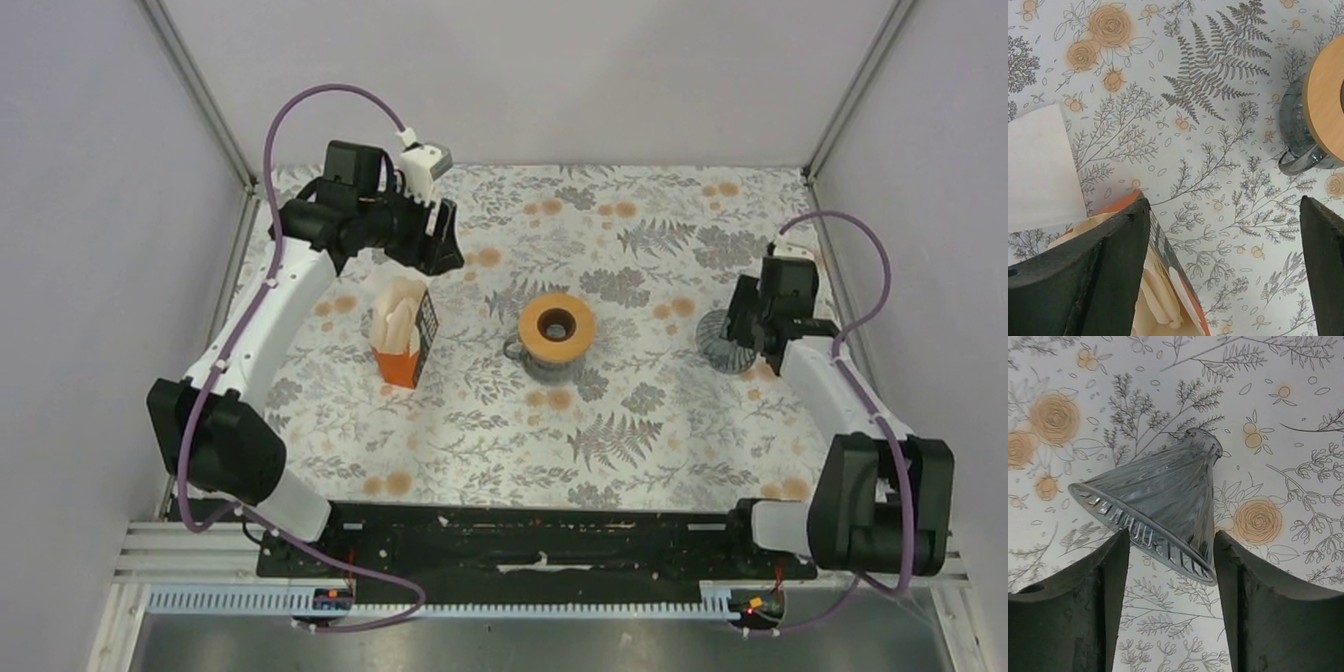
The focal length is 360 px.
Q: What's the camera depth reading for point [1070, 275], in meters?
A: 0.080 meters.
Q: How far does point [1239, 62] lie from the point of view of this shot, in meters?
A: 0.379 meters.
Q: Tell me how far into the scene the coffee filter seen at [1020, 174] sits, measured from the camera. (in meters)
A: 0.369 meters.
